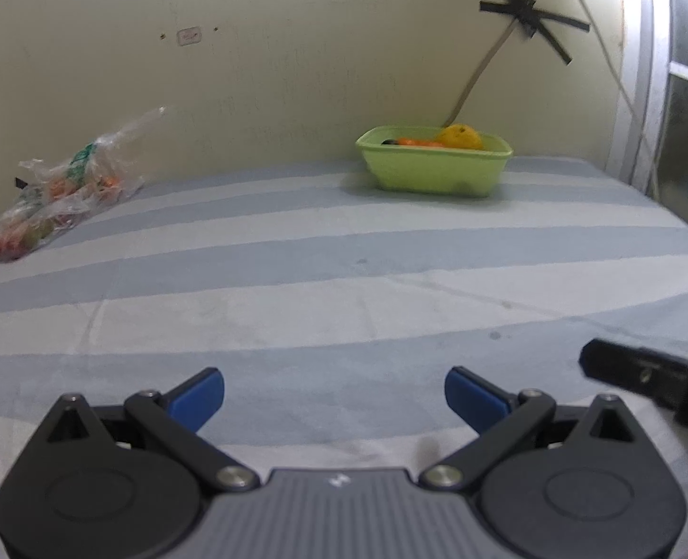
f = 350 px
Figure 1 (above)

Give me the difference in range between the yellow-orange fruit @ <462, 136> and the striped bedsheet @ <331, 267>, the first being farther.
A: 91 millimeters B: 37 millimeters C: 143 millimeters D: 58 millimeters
C
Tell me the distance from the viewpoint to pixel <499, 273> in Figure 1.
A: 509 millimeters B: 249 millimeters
B
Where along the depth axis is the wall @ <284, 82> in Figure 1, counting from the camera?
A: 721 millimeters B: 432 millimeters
B
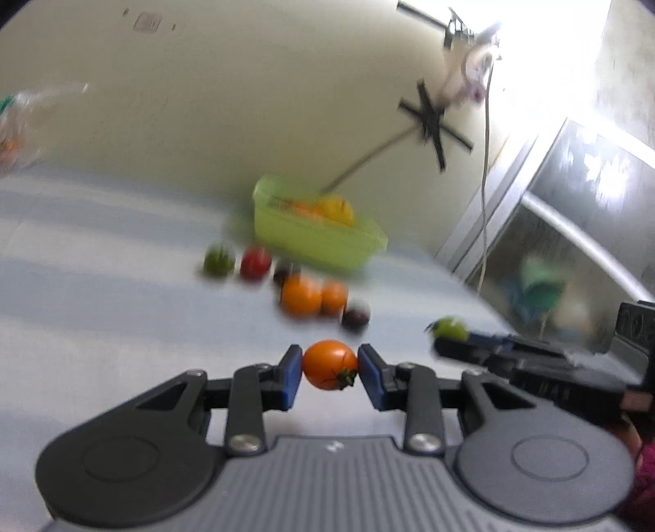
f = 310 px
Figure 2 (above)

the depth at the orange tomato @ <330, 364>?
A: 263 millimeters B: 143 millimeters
B
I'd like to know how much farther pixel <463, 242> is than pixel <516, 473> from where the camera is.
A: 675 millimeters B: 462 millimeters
A
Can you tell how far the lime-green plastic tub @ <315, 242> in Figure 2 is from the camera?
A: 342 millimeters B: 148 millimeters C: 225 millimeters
A
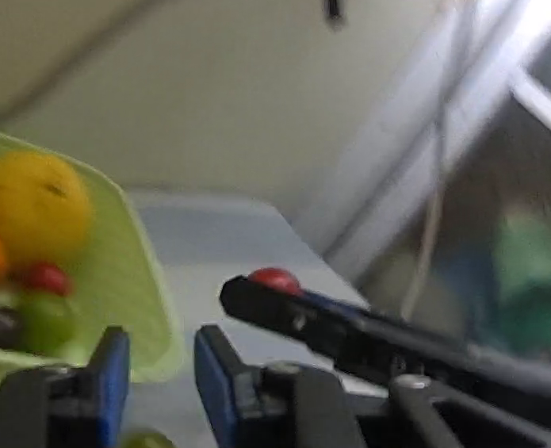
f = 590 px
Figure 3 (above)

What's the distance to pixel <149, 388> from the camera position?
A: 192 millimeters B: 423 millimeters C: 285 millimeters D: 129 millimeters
C
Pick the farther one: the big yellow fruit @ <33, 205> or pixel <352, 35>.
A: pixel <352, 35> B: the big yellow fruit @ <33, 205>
A
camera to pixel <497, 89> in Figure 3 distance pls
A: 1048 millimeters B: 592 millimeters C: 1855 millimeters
B
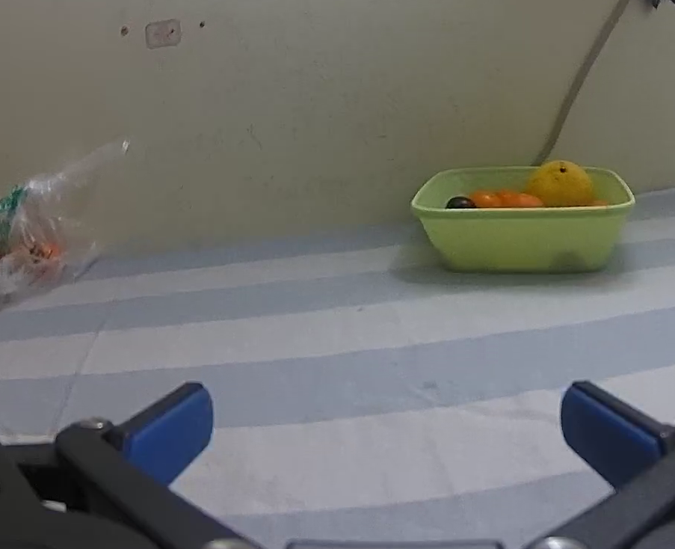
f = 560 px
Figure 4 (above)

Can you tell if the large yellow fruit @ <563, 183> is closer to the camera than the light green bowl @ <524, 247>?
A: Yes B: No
B
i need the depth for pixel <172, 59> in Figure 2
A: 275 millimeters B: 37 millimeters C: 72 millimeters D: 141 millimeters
A
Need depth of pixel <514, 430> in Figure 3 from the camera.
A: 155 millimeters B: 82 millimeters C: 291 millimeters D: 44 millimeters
B
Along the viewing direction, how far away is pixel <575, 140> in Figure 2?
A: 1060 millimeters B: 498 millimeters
B
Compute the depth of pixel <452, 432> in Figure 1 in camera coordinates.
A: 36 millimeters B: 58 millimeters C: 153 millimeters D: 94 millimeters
C
